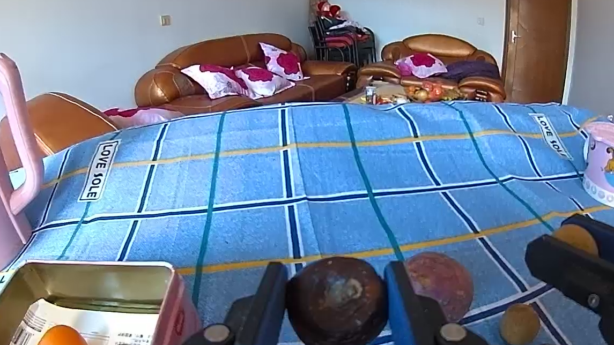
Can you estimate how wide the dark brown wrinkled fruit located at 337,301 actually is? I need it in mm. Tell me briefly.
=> Somewhere near 35 mm.
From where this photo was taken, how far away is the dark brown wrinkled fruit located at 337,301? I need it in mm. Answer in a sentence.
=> The camera is 106 mm from the dark brown wrinkled fruit located at 337,301.
